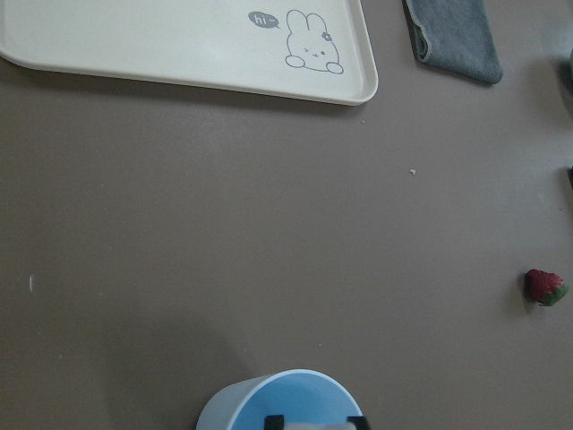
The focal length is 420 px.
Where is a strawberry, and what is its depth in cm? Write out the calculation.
Location: (544, 288)
Opposite edges: (540, 304), (548, 272)
Size in the image = sqrt((548 - 540)**2 + (304 - 272)**2) = 33 px
Actual size ~ 3.2 cm
Distance = focal length * actual size / size in the image = 420 * 3.2 / 33 = 40.7 cm
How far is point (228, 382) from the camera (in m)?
0.264
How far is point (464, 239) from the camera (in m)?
0.392
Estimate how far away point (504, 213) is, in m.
0.429
